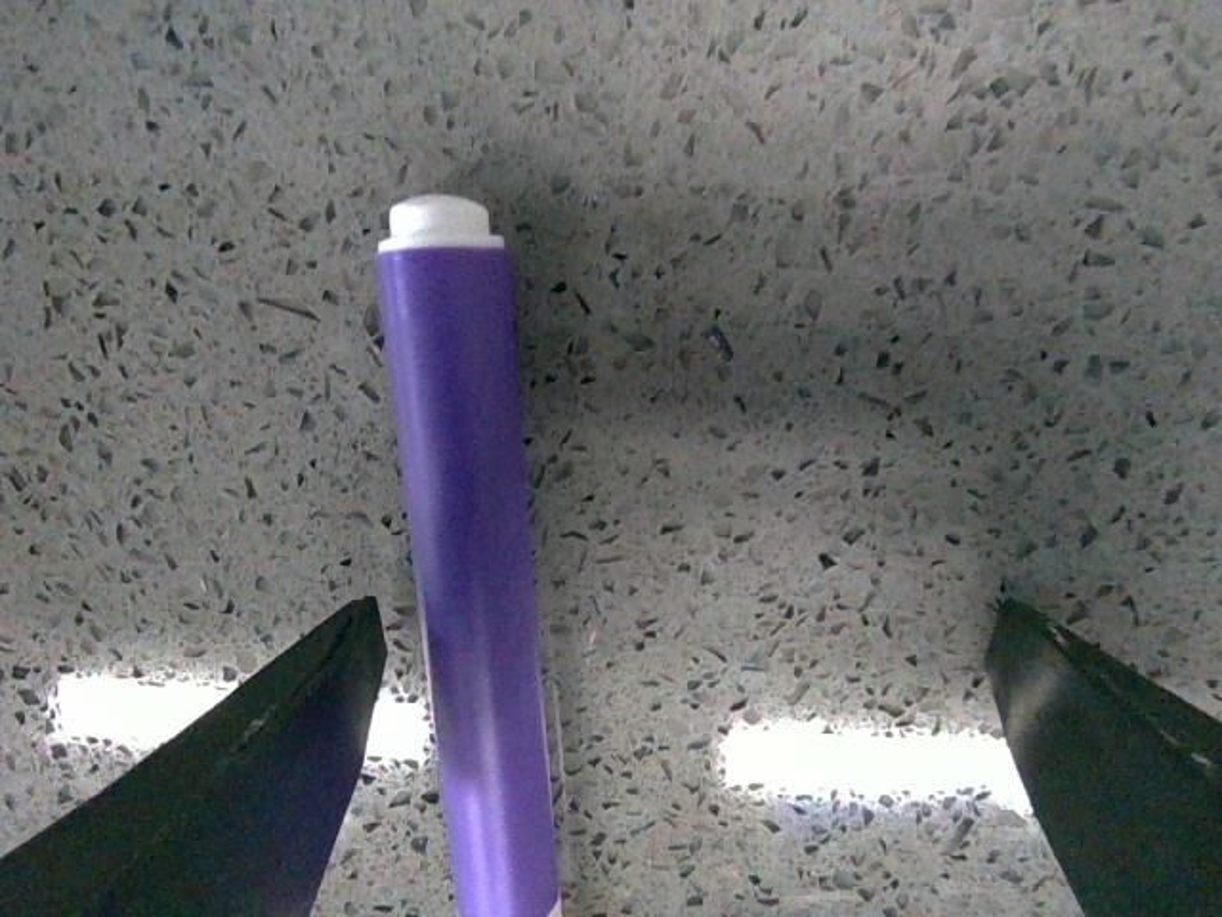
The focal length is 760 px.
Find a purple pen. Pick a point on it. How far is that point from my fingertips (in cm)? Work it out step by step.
Where the fingertips would meet: at (676, 630), depth ≈ 10.2 cm
Purple pen: at (443, 266), depth ≈ 8.6 cm
Forward = object depth - fingertip depth = 8.6 - 10.2 = -1.6 cm
Right of the fingertips ≈ -2.8 cm
Down from the fingertips ≈ -4.4 cm
Total distance = √(forward² + right² + down²) = √((-1.6)² + (-2.8)² + (-4.4)²) = 5.5 cm
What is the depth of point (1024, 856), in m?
0.108
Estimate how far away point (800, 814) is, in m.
0.110
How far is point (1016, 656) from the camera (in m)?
0.099
